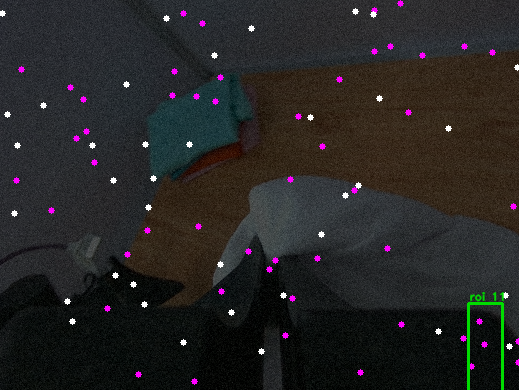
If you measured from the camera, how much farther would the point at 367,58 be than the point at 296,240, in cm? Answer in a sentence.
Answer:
Along the optical axis, the point at 367,58 lies beyond the point at 296,240 by 61.4 centimeters.
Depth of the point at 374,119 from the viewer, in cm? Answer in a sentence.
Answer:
The distance from the camera to the point at 374,119 comes out to 65.8 centimeters.
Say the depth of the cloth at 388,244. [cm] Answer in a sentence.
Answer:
The camera sees the cloth at 388,244 at a depth of 14.8 centimeters.
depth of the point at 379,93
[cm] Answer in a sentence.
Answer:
Relative to the camera, the point at 379,93 sits at a depth of 67.8 centimeters.
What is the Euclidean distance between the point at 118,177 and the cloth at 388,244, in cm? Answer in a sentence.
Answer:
Between the point at 118,177 and the cloth at 388,244, the distance is 84.0 centimeters.
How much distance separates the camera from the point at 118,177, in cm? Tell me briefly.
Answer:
The depth of the point at 118,177 is 88.1 centimeters.
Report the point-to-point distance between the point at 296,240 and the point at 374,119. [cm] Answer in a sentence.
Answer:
Measured in 3D, the distance from the point at 296,240 to the point at 374,119 is 59.4 centimeters.
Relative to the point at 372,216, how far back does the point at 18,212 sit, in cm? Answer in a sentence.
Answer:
Taking the point at 372,216 as the reference, the point at 18,212 is farther away by 57.5 centimeters.
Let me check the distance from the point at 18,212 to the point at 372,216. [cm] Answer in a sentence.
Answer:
Going straight from the point at 18,212 to the point at 372,216 covers 78.6 centimeters.
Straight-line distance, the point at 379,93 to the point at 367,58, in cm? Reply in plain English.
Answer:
Straight-line distance, the point at 379,93 to the point at 367,58: 11.2 centimeters.
